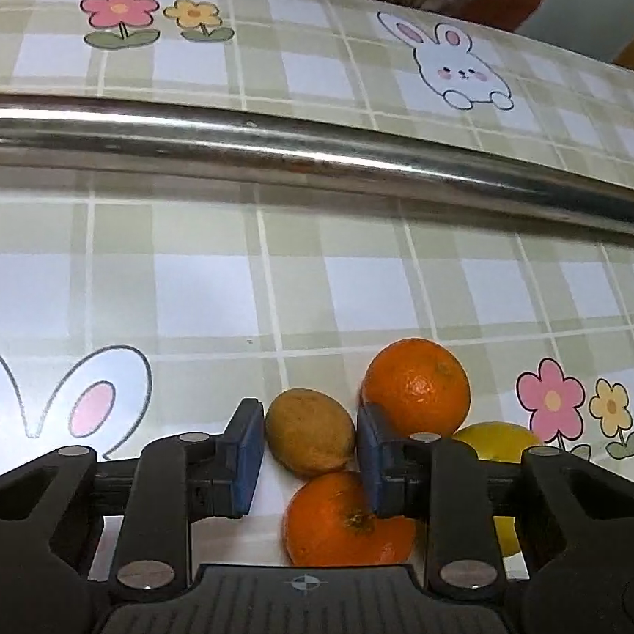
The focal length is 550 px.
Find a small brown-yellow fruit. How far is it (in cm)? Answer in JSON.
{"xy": [311, 431], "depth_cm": 15.6}
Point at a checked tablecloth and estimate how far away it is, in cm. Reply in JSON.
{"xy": [25, 242], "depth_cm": 17.4}
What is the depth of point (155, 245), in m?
0.19
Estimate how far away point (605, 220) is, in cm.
26.6
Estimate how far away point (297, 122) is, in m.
0.20
